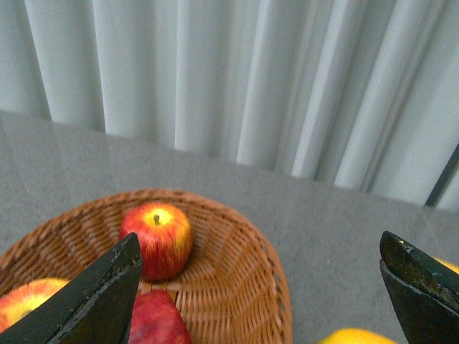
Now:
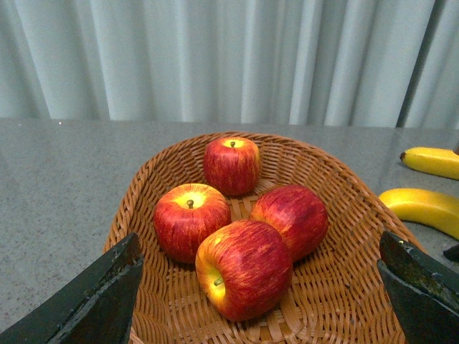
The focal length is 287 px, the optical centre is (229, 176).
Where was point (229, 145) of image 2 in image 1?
[151, 218]
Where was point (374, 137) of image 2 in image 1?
[388, 216]
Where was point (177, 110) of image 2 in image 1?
[172, 134]
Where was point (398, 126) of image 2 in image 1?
[428, 205]
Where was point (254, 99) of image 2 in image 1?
[255, 140]
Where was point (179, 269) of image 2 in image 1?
out of view
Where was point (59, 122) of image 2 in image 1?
[54, 127]
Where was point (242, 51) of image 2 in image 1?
[247, 85]
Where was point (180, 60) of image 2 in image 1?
[177, 84]
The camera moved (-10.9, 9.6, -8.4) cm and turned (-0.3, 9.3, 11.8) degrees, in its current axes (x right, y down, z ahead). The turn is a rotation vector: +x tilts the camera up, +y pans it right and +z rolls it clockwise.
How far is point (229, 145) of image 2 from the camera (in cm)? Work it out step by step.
In image 1: (151, 218)
Lens distortion: small
Corrected for the turn = (151, 218) rotated by (0.3, -9.3, -11.8) degrees = (110, 240)
Disparity in x = 110 - 229 = -119 px
Pixels from centre = 110 - 229 = -119 px
Depth = (focal length * move right - pixels from centre * move ahead) / disparity = (287 * (-10.9) - (-119) * (-8.4)) / (-119) = (-3128.3 - 999.6) / (-119) = -4127.9 / (-119) = 34.7 cm
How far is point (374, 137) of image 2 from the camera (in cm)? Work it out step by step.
In image 1: (388, 216)
Lens distortion: small
Corrected for the turn = (388, 216) rotated by (0.3, -9.3, -11.8) degrees = (336, 185)
Disparity in y = 185 - 137 = 48 px
Pixels from centre = 185 - 176 = 9 px
Depth = (focal length * move down - pixels from centre * move ahead) / disparity = (287 * 9.6 - 9 * (-8.4)) / 48 = (2755.2 - (-75.6)) / 48 = 2830.8 / 48 = 59.0 cm
